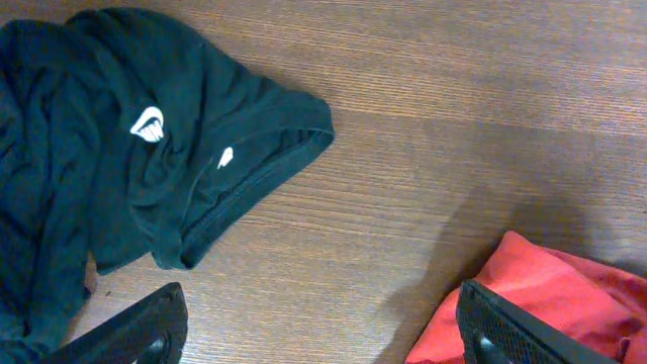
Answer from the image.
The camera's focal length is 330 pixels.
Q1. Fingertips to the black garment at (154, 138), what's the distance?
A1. 21.8cm

